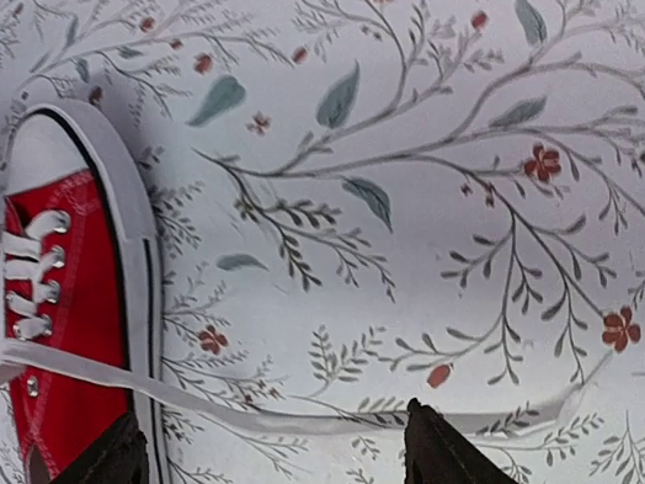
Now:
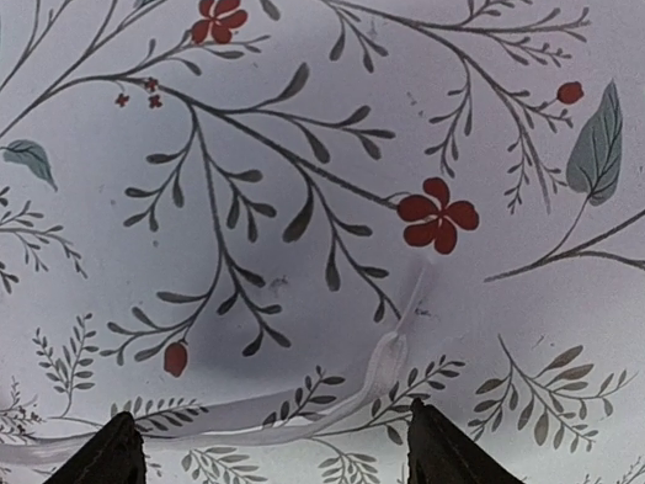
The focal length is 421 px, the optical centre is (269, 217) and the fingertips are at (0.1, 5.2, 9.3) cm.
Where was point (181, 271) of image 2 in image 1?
[470, 319]
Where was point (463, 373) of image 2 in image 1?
[601, 427]
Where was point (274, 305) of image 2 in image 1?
[519, 356]
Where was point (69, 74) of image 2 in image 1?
[426, 150]
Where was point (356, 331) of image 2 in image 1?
[557, 385]
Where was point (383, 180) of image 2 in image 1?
[603, 300]
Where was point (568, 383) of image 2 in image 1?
out of view
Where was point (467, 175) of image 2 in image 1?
[642, 310]
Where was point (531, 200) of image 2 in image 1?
out of view
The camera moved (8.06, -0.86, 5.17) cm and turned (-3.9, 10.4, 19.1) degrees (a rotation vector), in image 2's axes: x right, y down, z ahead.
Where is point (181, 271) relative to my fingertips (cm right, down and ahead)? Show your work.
Same point in image 1: (470, 319)
Lens distortion: too large to triangulate
Depth by eye ≈ 10.9 cm
Right of the camera = (x - centre x) * depth / focal length = (181 - 269) * 10.9 / 421 = -2.3 cm
Down from the camera = (y - centre y) * depth / focal length = (271 - 217) * 10.9 / 421 = 1.4 cm
Offset = (right, down, depth) - fingertips = (-2.3, 1.4, 10.9) - (0.1, 5.2, 9.3) = (-2.4, -3.8, 1.6) cm
Is that point where the fingertips would close? no
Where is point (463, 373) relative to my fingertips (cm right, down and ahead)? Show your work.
Same point in image 1: (601, 427)
Lens distortion: too large to triangulate
Depth by eye ≈ 9.6 cm
Right of the camera ≈ 5.0 cm
Down from the camera ≈ 4.0 cm
Offset = (right, down, depth) - fingertips = (5.0, 4.0, 9.6) - (0.1, 5.2, 9.3) = (4.9, -1.2, 0.3) cm
Is that point where the fingertips would close? maybe
